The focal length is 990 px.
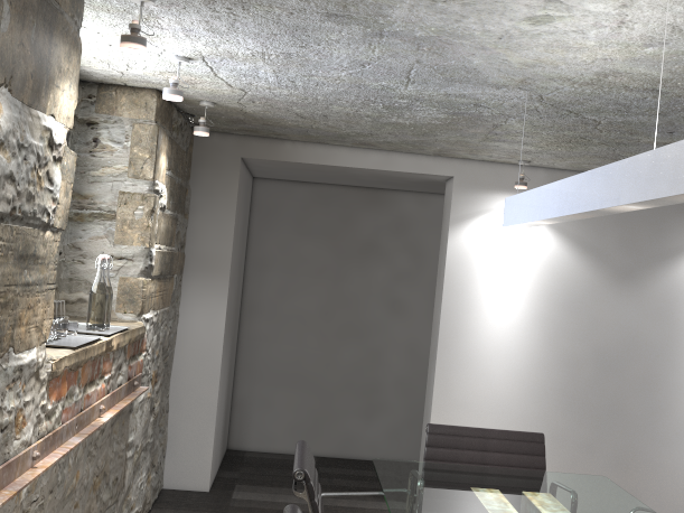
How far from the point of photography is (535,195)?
128 inches

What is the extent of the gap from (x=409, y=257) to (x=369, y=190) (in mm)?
572

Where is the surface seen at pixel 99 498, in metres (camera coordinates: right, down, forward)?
(-0.96, 0.96, 4.00)

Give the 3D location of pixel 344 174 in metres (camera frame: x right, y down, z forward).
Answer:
(0.02, -0.54, 6.53)

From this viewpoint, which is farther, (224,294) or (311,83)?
(224,294)

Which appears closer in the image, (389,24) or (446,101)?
(389,24)

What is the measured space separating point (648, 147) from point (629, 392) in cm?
190

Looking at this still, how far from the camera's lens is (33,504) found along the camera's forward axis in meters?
2.95

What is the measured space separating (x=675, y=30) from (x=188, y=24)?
60.0 inches

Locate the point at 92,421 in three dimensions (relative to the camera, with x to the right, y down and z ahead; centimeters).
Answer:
(-87, 58, 354)

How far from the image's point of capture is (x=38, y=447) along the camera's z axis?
2.82 m

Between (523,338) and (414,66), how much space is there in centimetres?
293

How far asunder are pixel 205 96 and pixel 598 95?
1912 mm

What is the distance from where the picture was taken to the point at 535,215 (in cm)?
323

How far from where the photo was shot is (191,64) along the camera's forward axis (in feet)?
13.0

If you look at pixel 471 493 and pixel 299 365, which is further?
pixel 299 365

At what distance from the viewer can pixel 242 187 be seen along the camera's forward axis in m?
6.36

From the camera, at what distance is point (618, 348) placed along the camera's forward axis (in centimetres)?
609

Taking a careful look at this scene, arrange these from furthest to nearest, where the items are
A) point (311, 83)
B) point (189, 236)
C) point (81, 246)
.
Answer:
point (189, 236) > point (81, 246) > point (311, 83)

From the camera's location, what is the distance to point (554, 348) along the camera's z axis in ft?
19.9

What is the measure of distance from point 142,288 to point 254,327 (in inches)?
109

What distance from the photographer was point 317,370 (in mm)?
7380

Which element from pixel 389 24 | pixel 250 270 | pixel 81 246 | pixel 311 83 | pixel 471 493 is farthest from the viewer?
pixel 250 270
